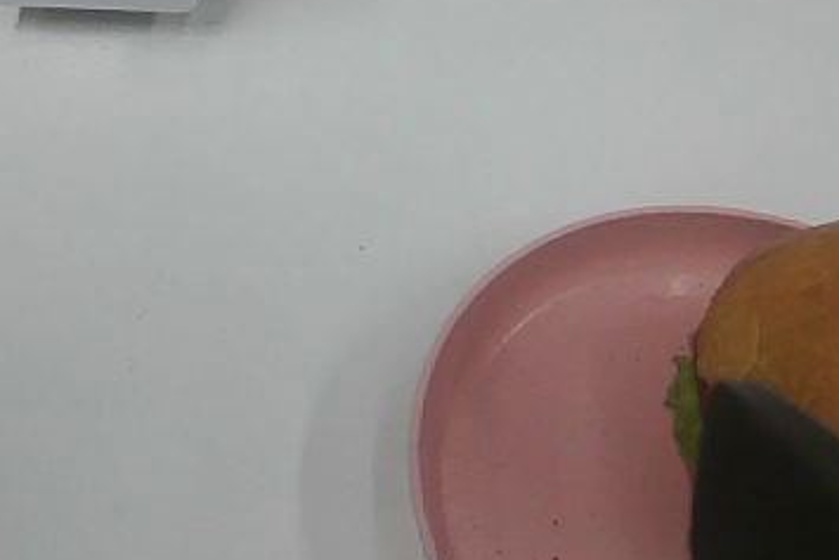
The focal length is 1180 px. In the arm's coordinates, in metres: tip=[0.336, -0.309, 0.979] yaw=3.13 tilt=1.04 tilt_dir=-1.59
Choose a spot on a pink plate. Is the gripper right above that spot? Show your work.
Pink plate: at (554, 454)
Where the gripper would land: below the image
Error right in the image: about 0.078 m
Error up in the image: about 0.109 m
Image right, in the arm's axes = (cos(yaw), sin(yaw)) = (cos(3.13), sin(3.13)) = (-1.000, 0.012)
Image up, in the arm's axes = (-sin(yaw), cos(yaw)) = (-0.012, -1.000)
Move = error right * image right + error up * image up = 0.078 * (-1.000, 0.012) + 0.109 * (-0.012, -1.000) = (-0.079, -0.108) m
New position = tip + move = (0.336, -0.309) + (-0.079, -0.108) = (0.257, -0.417) m
Length of the move = sqrt((-0.079)^2 + (-0.108)^2) = 0.134 m
Lined up (within 0.02 m)? 0.134 >= 0.02, so no
